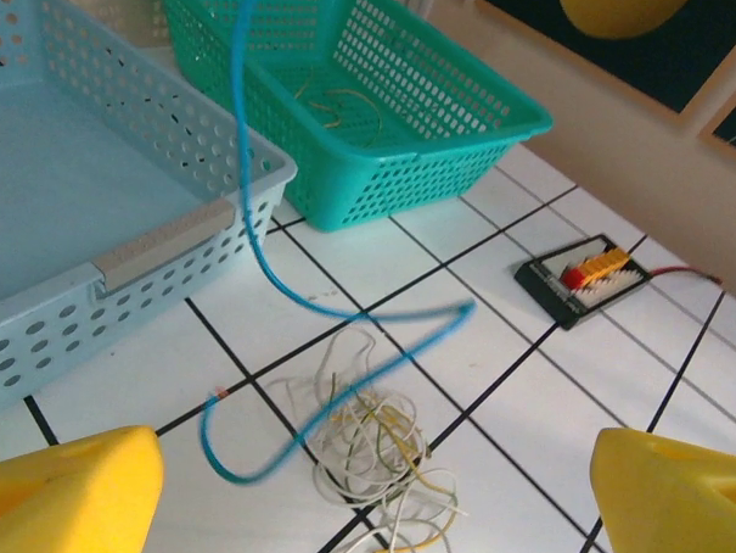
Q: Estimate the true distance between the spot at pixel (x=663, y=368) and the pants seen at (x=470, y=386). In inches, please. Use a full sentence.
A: The camera can't see the pants from here.
Q: Point to the small black board.
A: (x=583, y=277)
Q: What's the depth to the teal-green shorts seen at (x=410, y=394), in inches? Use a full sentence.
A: I can't see the teal-green shorts here.
Q: Point to the teal basket, then give the depth in inches.
A: (x=347, y=104), 22 inches
